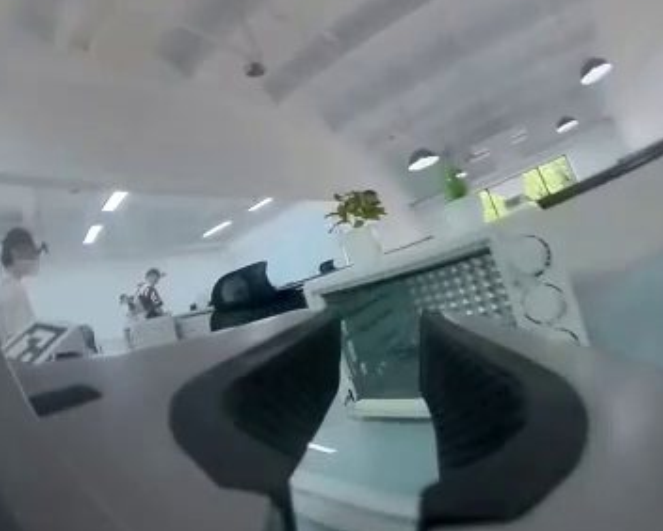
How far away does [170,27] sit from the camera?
1.978m

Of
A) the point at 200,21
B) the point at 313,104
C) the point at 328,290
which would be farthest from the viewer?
the point at 313,104

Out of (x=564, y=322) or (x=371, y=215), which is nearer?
(x=564, y=322)

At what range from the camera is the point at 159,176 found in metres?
2.441

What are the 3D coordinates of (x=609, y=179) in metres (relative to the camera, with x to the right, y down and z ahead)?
(0.737, -0.178, 0.521)

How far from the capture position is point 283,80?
10.278 feet

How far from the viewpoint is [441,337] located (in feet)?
0.308

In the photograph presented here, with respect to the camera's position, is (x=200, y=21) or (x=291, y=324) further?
(x=200, y=21)

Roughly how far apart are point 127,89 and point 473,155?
588.5 centimetres

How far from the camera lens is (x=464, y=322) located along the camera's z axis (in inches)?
3.75

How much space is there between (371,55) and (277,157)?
6.045 feet

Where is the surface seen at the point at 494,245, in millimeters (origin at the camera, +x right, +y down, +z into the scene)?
(204, -16, 327)

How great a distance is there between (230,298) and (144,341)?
825 millimetres

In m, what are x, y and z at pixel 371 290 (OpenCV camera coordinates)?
(0.089, 0.059, 0.653)

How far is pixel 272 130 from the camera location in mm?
3581

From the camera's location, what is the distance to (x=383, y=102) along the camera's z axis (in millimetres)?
3832

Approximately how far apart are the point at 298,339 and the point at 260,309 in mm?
1173

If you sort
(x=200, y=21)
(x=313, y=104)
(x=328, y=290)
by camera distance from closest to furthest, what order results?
(x=328, y=290), (x=200, y=21), (x=313, y=104)

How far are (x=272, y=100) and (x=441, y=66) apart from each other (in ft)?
8.219

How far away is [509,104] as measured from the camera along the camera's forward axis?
389.6 centimetres

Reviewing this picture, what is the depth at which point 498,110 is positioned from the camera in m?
4.046

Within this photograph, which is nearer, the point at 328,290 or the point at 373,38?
the point at 328,290

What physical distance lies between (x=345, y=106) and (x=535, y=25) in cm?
308.7
